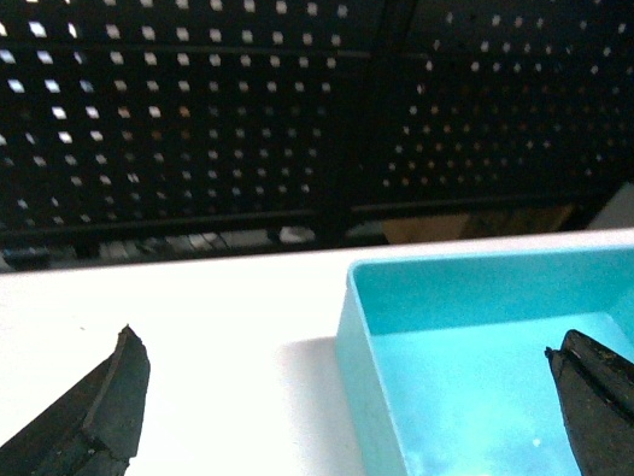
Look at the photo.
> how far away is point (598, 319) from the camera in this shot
Around 50.4 cm.
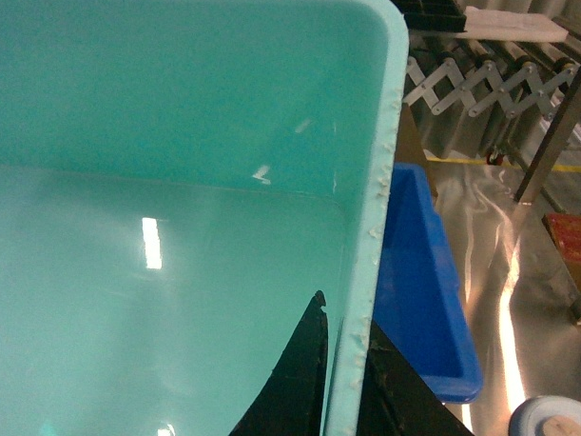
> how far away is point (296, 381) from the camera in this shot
Around 6.9 cm.
